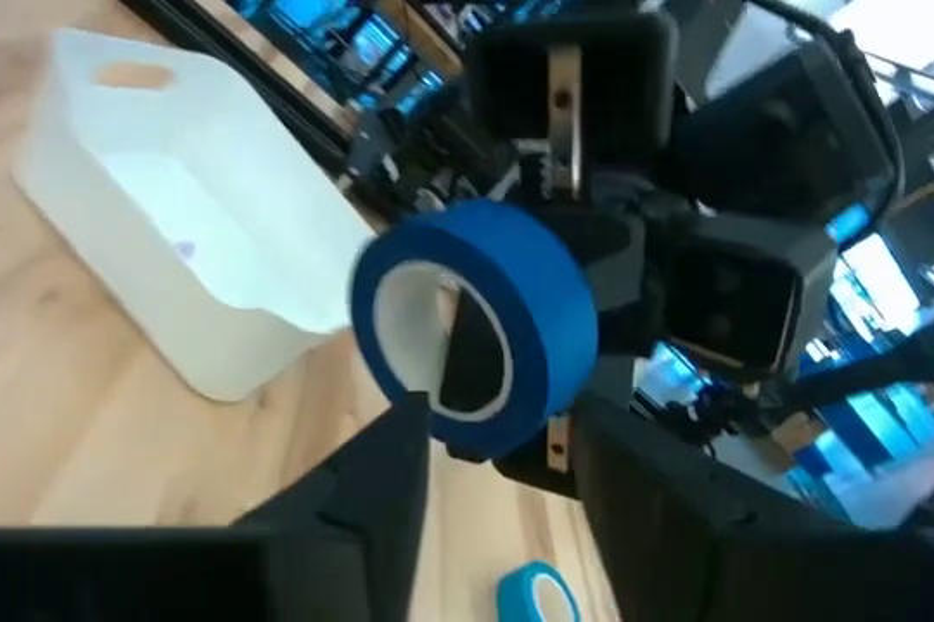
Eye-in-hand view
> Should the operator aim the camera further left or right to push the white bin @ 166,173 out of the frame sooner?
right
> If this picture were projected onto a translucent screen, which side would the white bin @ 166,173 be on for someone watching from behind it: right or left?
right
